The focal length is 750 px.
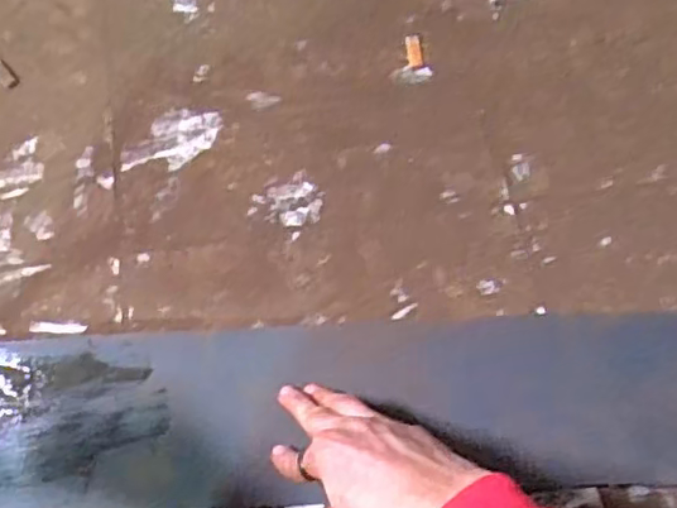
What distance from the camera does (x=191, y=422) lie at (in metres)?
0.498

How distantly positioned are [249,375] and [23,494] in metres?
0.164

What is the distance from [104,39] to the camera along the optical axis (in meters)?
0.637

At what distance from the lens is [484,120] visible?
0.614m

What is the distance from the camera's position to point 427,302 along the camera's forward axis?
0.543 m

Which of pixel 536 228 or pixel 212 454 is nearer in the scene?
pixel 212 454

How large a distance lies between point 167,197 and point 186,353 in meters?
0.130

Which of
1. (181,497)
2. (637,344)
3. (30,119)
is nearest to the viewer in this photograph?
(181,497)

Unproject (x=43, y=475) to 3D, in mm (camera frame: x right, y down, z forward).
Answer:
(-193, 145, 483)

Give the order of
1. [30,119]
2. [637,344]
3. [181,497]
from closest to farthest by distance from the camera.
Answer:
[181,497], [637,344], [30,119]

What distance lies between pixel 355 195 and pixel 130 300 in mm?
187

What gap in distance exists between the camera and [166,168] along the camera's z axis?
58.8cm

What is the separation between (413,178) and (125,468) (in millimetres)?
299

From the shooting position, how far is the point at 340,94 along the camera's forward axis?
0.618 m

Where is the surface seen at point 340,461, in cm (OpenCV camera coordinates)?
(0.1, 11.1, 40.2)

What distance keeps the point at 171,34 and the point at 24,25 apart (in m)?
0.129

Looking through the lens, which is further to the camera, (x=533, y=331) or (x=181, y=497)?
(x=533, y=331)

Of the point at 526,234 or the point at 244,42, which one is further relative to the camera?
the point at 244,42

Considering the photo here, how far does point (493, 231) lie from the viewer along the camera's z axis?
0.568 m

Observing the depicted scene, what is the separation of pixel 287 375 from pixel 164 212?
6.34 inches

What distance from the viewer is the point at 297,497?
0.485m

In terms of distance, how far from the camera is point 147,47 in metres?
0.634

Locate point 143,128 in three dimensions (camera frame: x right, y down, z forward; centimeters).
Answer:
(-15.8, -10.2, 60.2)
